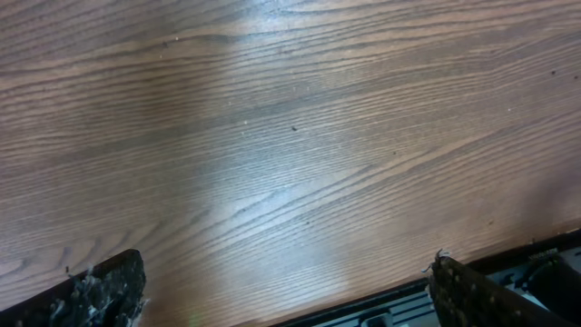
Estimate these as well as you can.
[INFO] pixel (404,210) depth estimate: 14.0 in
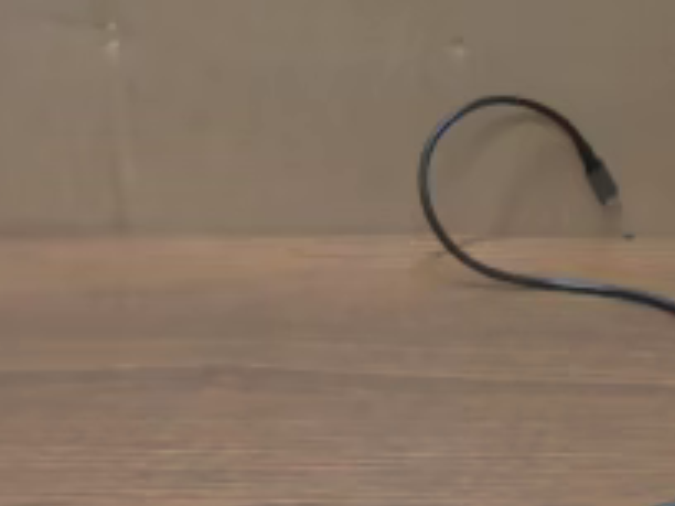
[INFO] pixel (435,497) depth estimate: 16.1 in
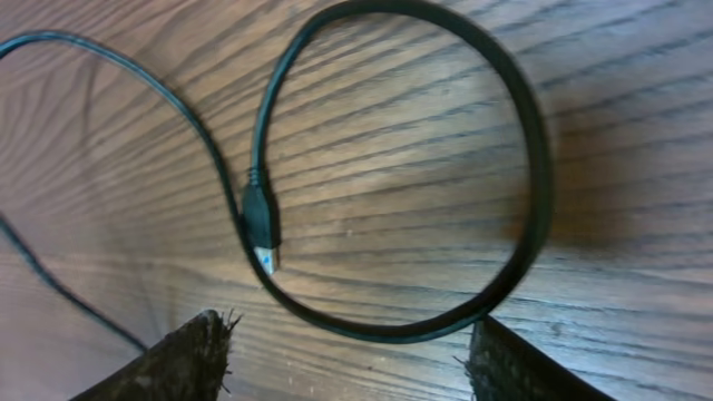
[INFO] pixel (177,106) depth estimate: 6.8 in
